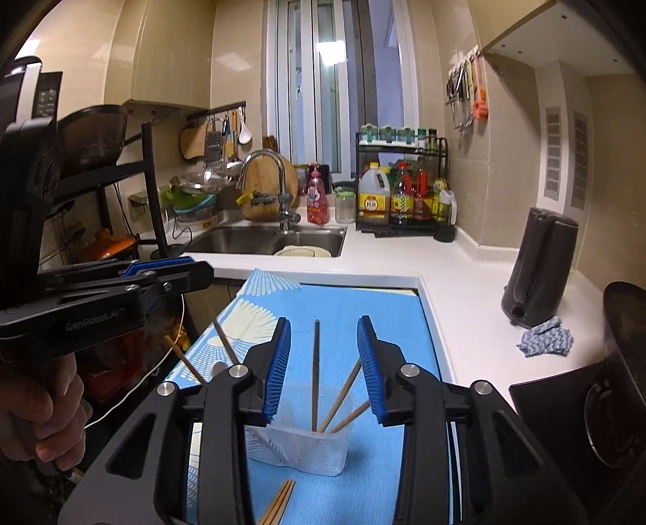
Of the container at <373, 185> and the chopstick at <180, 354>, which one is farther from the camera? The container
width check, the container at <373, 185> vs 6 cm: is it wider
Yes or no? Yes
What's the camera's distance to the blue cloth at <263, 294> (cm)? 64.1 cm
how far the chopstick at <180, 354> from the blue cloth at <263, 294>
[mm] 435 mm
